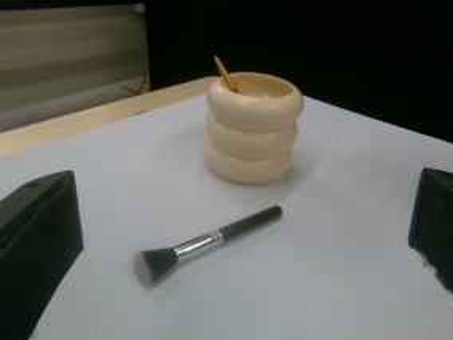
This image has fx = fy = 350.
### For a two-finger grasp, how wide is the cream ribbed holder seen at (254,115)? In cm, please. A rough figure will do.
9 centimetres

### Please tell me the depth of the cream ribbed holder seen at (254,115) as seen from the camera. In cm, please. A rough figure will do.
33 centimetres

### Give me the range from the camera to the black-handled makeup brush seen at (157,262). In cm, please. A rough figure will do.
26 centimetres

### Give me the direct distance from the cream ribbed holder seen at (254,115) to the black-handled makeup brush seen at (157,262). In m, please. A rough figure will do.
0.16 metres

